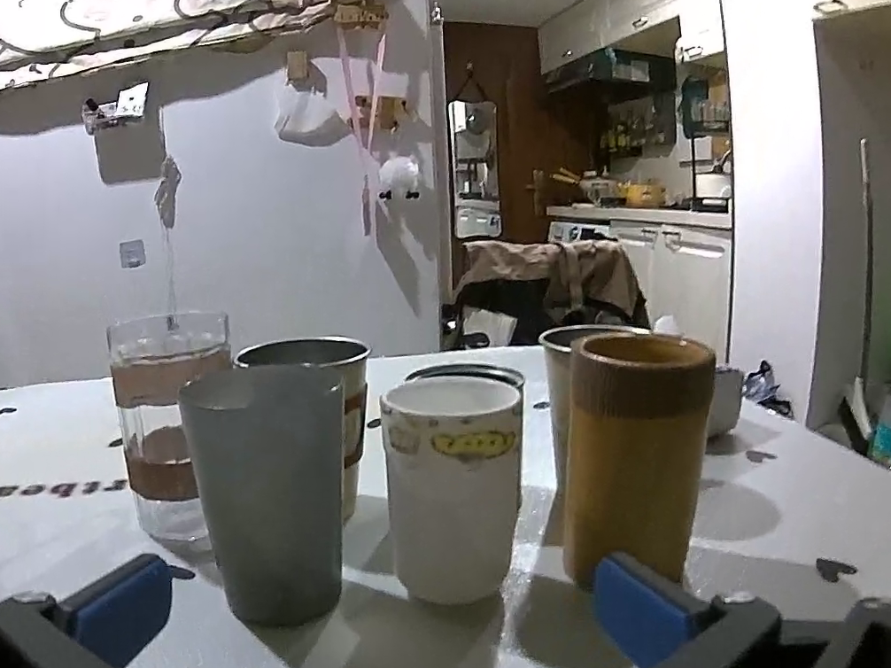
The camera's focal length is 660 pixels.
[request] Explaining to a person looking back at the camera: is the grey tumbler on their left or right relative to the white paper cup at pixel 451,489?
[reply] Right
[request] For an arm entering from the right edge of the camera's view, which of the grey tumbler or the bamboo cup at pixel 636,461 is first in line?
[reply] The bamboo cup
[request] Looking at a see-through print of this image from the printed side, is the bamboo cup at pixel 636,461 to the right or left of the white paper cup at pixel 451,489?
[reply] Right
